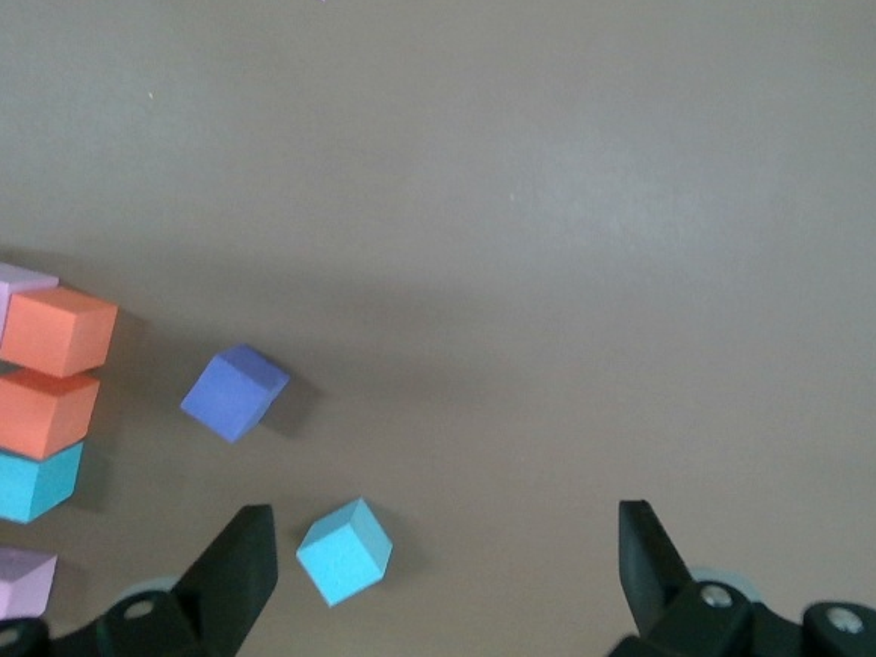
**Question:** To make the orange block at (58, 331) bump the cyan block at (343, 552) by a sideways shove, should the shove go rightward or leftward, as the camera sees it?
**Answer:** Rightward.

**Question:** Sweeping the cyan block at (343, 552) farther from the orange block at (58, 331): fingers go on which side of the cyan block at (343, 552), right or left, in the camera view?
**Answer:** Left.

